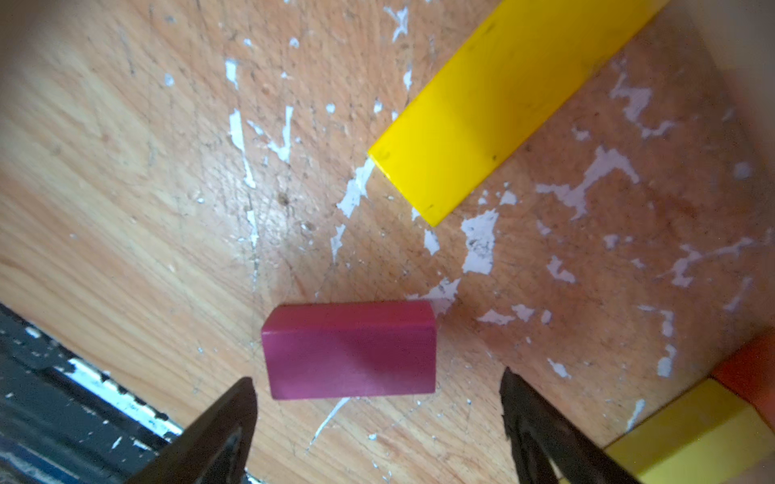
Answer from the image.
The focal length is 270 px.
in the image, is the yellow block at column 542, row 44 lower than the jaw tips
No.
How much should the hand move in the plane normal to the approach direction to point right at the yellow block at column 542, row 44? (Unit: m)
Move the gripper 0.041 metres to the right and 0.098 metres up.
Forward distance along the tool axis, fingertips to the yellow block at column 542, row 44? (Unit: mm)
21 millimetres along the approach axis.
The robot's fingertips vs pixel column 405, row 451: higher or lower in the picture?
The robot's fingertips are higher in the picture.
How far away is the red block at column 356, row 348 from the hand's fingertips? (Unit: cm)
Estimated at 1.7 centimetres.
